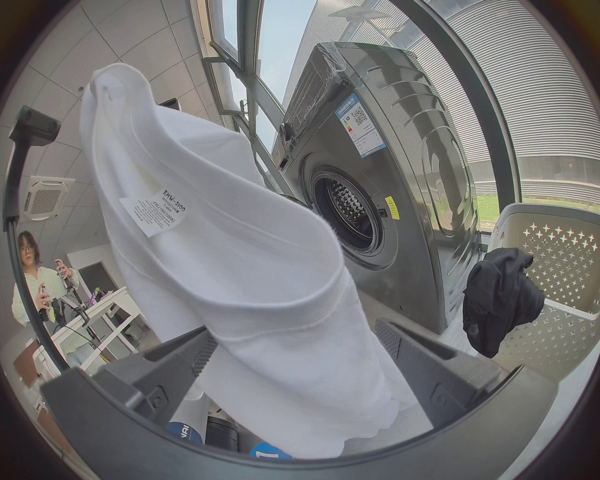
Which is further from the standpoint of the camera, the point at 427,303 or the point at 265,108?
the point at 265,108

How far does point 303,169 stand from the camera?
55.1cm

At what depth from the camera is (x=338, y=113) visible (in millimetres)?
265

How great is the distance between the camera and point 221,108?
2270 millimetres

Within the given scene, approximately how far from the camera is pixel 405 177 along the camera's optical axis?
243mm

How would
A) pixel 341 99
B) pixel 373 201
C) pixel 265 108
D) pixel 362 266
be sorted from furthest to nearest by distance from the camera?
pixel 265 108, pixel 362 266, pixel 373 201, pixel 341 99

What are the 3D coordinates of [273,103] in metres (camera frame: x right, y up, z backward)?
(-0.251, 1.377, -1.338)

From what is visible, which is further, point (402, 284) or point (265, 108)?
point (265, 108)

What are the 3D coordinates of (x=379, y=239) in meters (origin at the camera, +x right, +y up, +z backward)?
(0.227, 0.001, -0.424)

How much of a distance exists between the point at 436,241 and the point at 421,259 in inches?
2.09

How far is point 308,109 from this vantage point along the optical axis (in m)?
0.308

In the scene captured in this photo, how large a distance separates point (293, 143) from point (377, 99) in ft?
1.015

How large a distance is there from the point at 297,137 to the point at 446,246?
19.69 inches

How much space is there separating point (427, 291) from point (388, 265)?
13.5cm

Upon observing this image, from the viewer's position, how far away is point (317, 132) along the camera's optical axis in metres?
0.354

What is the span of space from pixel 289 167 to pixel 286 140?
5.94 inches

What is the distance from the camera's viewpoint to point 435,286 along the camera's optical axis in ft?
1.032

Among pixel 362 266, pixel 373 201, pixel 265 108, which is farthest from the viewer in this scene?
pixel 265 108

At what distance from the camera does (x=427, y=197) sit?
0.866ft

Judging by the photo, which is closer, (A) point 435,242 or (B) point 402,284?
(A) point 435,242

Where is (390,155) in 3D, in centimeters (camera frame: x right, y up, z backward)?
(16.0, 14.6, -23.7)

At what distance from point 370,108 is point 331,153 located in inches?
6.50

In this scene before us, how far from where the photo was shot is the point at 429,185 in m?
0.263
